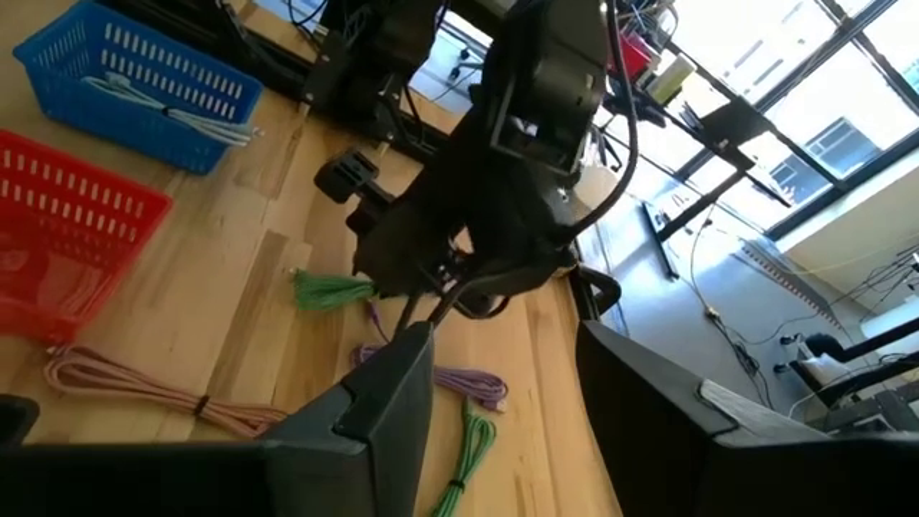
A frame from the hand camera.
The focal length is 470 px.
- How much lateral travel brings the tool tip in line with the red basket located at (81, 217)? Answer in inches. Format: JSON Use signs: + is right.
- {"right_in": -11.4}
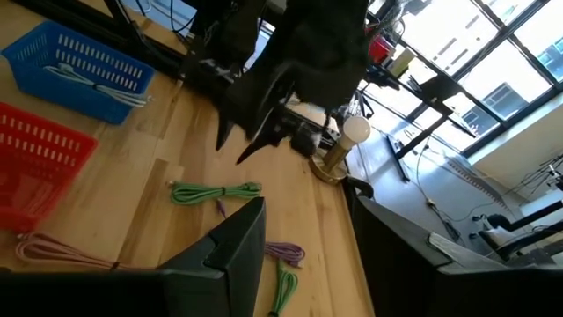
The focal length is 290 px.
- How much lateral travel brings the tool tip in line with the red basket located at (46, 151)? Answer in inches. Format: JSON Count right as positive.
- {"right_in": -11.6}
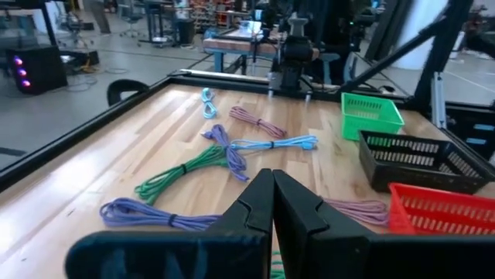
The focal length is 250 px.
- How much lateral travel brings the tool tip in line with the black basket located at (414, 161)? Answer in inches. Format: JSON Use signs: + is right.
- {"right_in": 11.4}
